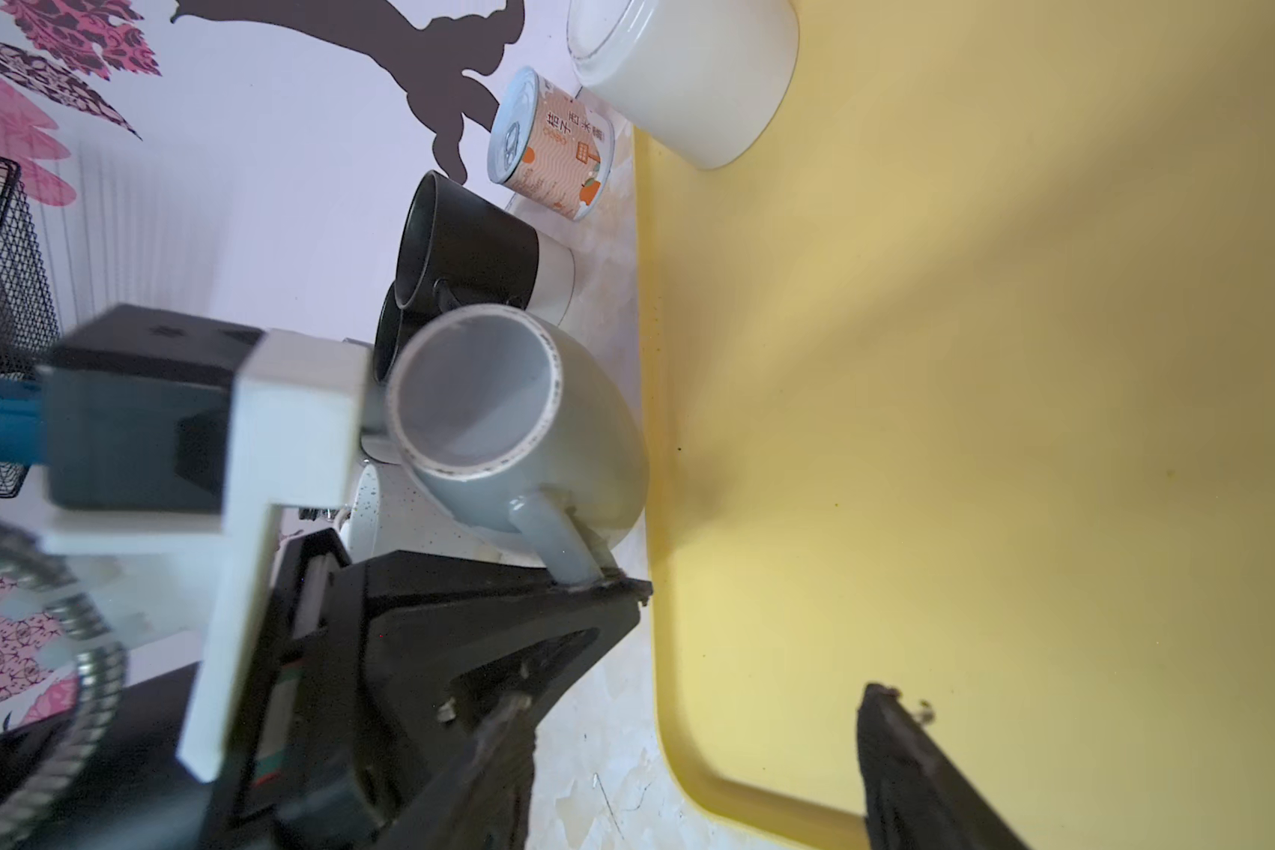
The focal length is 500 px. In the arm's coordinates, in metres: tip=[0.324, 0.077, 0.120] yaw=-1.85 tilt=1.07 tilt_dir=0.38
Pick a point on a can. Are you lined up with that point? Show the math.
Can: pixel (548, 153)
Going straight down, the gripper lands at: (927, 662)
Gap right in the image ≈ -0.186 m
Gap up in the image ≈ 0.285 m
Image right, in the arm's axes = (cos(yaw), sin(yaw)) = (cos(-1.85), sin(-1.85)) = (-0.276, -0.961)
Image up, in the arm's axes = (-sin(yaw), cos(yaw)) = (0.961, -0.276)
Move = gap right × image right + gap up × image up = -0.186 × (-0.276, -0.961) + 0.285 × (0.961, -0.276) = (0.325, 0.100) m
New position = tip + move = (0.324, 0.077) + (0.325, 0.100) = (0.649, 0.177) m
Distance to move = √(0.325² + 0.100²) = 0.340 m
Lined up (within 0.02 m)? 0.340 ≥ 0.02, so no
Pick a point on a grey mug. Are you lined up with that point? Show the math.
Grey mug: pixel (524, 419)
Going straight down, the gripper lands at: (927, 662)
Gap right in the image ≈ -0.060 m
Gap up in the image ≈ 0.067 m
Image right, in the arm's axes = (cos(yaw), sin(yaw)) = (cos(-1.85), sin(-1.85)) = (-0.276, -0.961)
Image up, in the arm's axes = (-sin(yaw), cos(yaw)) = (0.961, -0.276)
Move = gap right × image right + gap up × image up = -0.060 × (-0.276, -0.961) + 0.067 × (0.961, -0.276) = (0.081, 0.039) m
New position = tip + move = (0.324, 0.077) + (0.081, 0.039) = (0.405, 0.116) m
Distance to move = √(0.081² + 0.039²) = 0.090 m
Lined up (within 0.02 m)? 0.090 ≥ 0.02, so no
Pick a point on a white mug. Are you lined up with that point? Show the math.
White mug: pixel (685, 77)
Going straight down, the gripper lands at: (927, 662)
Gap right in the image ≈ -0.047 m
Gap up in the image ≈ 0.221 m
Image right, in the arm's axes = (cos(yaw), sin(yaw)) = (cos(-1.85), sin(-1.85)) = (-0.276, -0.961)
Image up, in the arm's axes = (-sin(yaw), cos(yaw)) = (0.961, -0.276)
Move = gap right × image right + gap up × image up = -0.047 × (-0.276, -0.961) + 0.221 × (0.961, -0.276) = (0.225, -0.016) m
New position = tip + move = (0.324, 0.077) + (0.225, -0.016) = (0.549, 0.061) m
Distance to move = √(0.225² + (-0.016)²) = 0.226 m
Lined up (within 0.02 m)? 0.226 ≥ 0.02, so no
